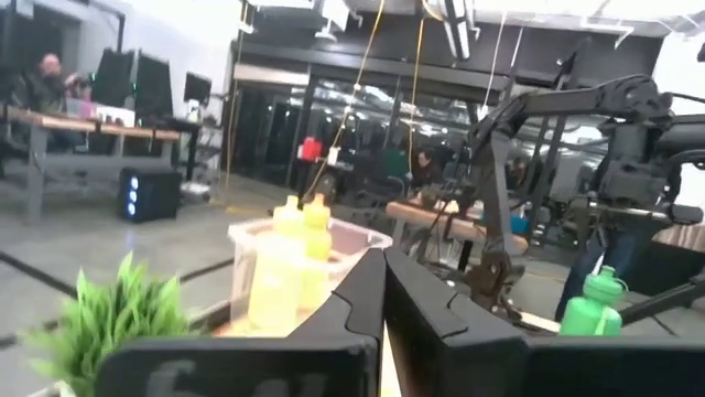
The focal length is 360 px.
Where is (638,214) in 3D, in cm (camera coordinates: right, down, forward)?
(42.0, 1.9, 52.3)

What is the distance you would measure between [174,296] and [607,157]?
62.2 cm

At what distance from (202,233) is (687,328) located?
4886 millimetres

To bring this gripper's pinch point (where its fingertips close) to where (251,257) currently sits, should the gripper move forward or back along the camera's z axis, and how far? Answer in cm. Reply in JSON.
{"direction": "forward", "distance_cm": 38.8}

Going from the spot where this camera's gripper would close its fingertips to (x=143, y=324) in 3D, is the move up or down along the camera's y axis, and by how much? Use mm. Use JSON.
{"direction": "down", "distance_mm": 78}

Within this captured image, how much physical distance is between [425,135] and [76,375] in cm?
469.1

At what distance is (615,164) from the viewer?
0.531 m

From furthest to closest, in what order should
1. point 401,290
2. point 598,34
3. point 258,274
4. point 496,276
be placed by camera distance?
1. point 598,34
2. point 496,276
3. point 258,274
4. point 401,290

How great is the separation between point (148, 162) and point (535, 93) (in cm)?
375.2

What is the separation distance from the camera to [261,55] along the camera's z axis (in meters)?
5.127

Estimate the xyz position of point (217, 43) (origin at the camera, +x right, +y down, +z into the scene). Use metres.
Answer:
(-1.873, -2.159, 4.839)

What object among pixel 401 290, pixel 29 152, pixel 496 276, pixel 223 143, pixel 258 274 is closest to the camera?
pixel 401 290

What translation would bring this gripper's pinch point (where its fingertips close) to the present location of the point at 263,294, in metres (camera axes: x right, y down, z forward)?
(-0.138, 0.112, 0.393)

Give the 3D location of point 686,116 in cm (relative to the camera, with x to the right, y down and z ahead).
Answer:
(46.8, -12.1, 49.8)

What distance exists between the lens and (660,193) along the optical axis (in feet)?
1.644

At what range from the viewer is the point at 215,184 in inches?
198.27

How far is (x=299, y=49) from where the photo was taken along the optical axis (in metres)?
5.025

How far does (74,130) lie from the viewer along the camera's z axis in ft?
9.548

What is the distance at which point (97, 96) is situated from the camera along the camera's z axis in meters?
3.232

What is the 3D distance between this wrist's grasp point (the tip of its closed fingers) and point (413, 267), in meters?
0.020

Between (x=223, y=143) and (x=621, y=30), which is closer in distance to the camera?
(x=621, y=30)

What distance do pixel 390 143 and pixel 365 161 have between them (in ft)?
1.349

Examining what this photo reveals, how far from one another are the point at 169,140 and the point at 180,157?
0.362m

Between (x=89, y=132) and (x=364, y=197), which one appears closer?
(x=89, y=132)

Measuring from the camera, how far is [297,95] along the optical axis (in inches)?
197.39

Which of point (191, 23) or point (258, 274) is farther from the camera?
point (191, 23)

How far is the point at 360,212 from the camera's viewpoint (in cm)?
491.8
